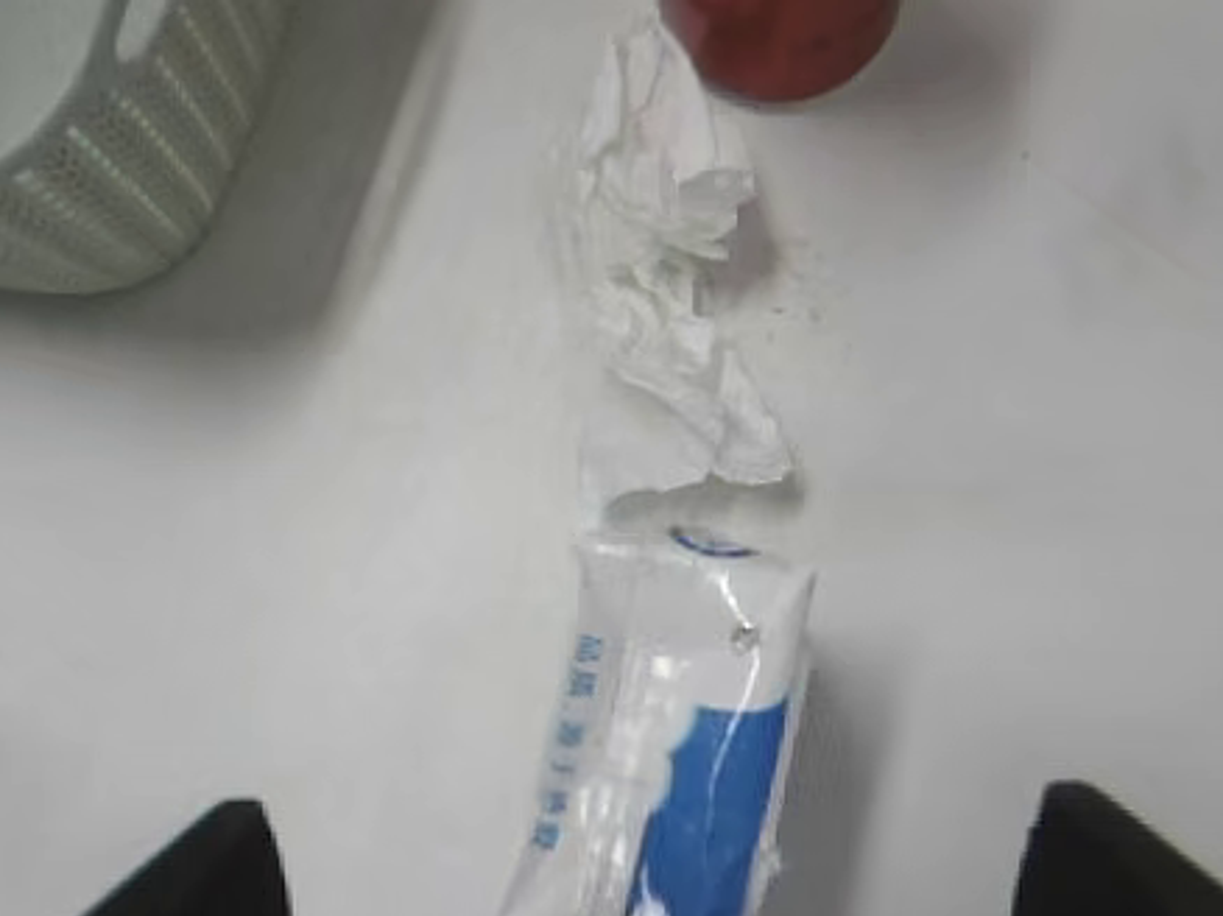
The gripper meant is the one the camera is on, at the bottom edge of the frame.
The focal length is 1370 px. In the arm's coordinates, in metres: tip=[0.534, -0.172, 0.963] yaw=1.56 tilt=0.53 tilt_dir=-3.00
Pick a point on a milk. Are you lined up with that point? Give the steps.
Milk: at (660, 769)
Going straight down, the gripper lands at: (693, 845)
Error right in the image ~ -0.005 m
Error up in the image ~ 0.011 m
Image right, in the arm's axes = (cos(yaw), sin(yaw)) = (cos(1.56), sin(1.56)) = (0.011, 1.000)
Image up, in the arm's axes = (-sin(yaw), cos(yaw)) = (-1.000, 0.011)
Move = error right * image right + error up * image up = -0.005 * (0.011, 1.000) + 0.011 * (-1.000, 0.011) = (-0.011, -0.005) m
Goal = tip + move = (0.534, -0.172) + (-0.011, -0.005) = (0.523, -0.177) m
Length of the move = sqrt((-0.011)**2 + (-0.005)**2) = 0.012 m
Lined up (within 0.02 m)? 0.012 < 0.02, so yes
